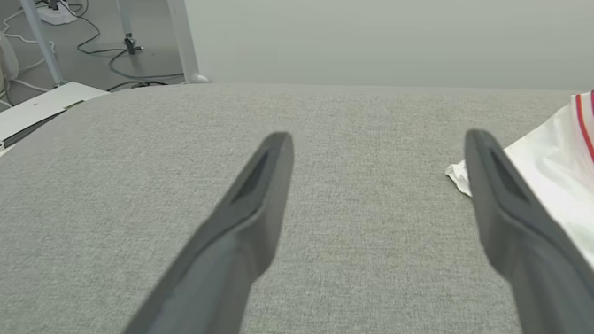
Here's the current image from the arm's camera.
Query: Out of point [583, 321] and point [142, 234], which is closer in?
Result: Weighing point [583, 321] against point [142, 234] for camera distance, the nearer is point [583, 321].
Query: Tell me how far into the scene point [46, 329] sits, measured from the camera. Round it.
Result: From the viewpoint of this photo, point [46, 329] is 24 centimetres away.
Query: is point [273, 100] further away than 18 centimetres from cam
Answer yes or no.
Result: yes
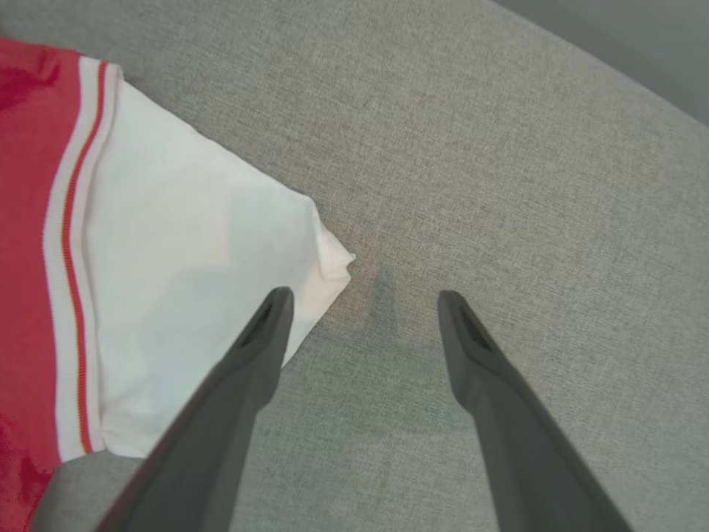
Query: Out of point [346, 90] and point [701, 430], which is closer in?
Result: Weighing point [346, 90] against point [701, 430] for camera distance, the nearer is point [346, 90].
Query: Tell me how far into the scene point [419, 82] sits, measured from the camera. Round it.
Result: From the viewpoint of this photo, point [419, 82] is 16 centimetres away.
Query: is point [294, 331] further away than 11 centimetres from cam
Answer yes or no.
Result: yes
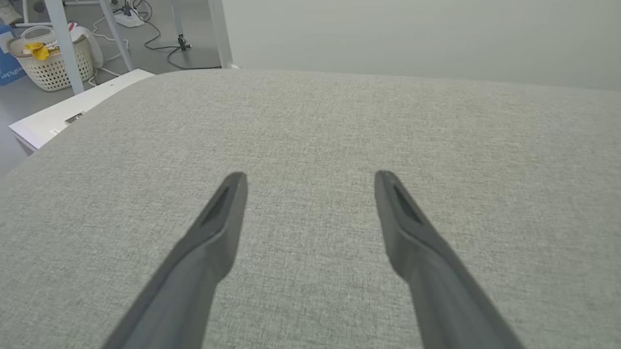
Query: Out of point [453, 181] and point [590, 79], which is closer in?
Result: Weighing point [453, 181] against point [590, 79] for camera distance, the nearer is point [453, 181].
Query: Tell me how far into the scene point [499, 6] sits, measured from the camera. Round it.
Result: From the viewpoint of this photo, point [499, 6] is 45 centimetres away.
Query: is point [128, 147] further away than 40 centimetres from cam
Answer yes or no.
Result: no
